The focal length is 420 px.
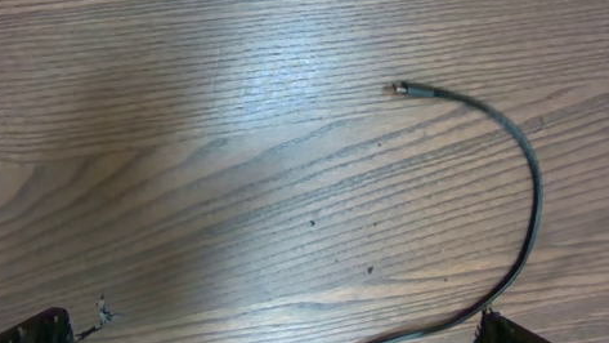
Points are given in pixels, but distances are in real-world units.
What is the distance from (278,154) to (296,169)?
0.054 feet

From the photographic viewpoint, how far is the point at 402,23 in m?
0.290

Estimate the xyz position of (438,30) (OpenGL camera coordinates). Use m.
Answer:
(0.092, 0.097, -0.296)

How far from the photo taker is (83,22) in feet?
0.817

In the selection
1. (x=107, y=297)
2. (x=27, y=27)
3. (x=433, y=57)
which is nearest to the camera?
(x=27, y=27)

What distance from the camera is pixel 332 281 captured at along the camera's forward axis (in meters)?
0.305

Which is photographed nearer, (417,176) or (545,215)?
(417,176)

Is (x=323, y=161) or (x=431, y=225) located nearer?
(x=323, y=161)

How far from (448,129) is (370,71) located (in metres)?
0.072

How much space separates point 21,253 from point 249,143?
164 mm

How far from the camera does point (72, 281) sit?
26.7cm

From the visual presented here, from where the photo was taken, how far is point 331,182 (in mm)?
294

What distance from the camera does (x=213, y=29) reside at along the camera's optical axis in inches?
10.44

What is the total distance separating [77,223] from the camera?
0.263 m

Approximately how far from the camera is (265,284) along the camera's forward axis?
0.294 m

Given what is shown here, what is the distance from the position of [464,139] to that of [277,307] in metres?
0.181

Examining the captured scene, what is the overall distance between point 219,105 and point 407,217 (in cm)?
15.6

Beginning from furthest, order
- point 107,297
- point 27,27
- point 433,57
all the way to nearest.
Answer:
point 433,57 → point 107,297 → point 27,27

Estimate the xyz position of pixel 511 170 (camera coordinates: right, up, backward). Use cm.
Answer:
(15.5, 0.0, -32.2)

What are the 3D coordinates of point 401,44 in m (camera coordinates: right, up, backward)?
(0.065, 0.086, -0.291)

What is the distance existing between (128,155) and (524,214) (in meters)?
0.294

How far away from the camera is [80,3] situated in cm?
24.7
